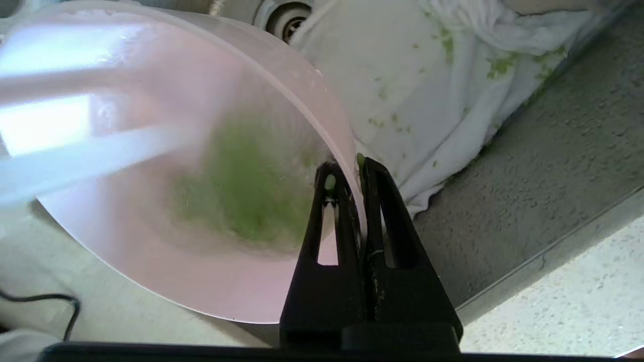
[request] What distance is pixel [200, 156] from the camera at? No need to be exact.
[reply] 16 cm
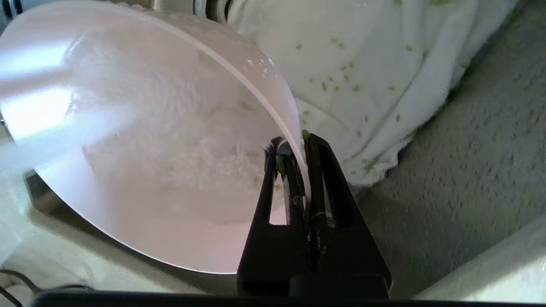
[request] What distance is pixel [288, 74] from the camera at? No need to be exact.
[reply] 36 cm
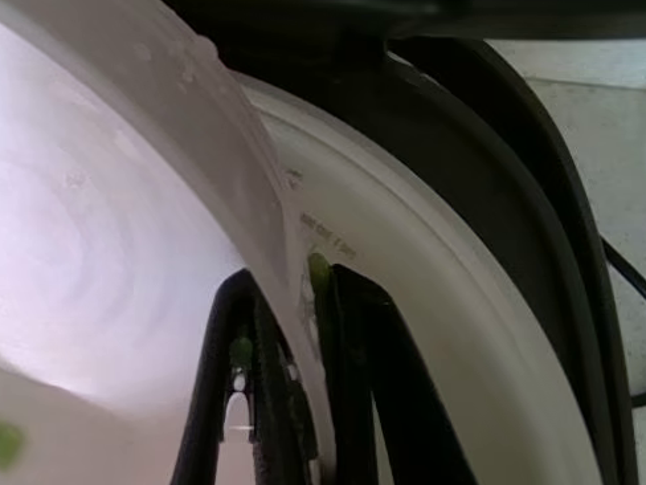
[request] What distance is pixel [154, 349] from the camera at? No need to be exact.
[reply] 15 cm
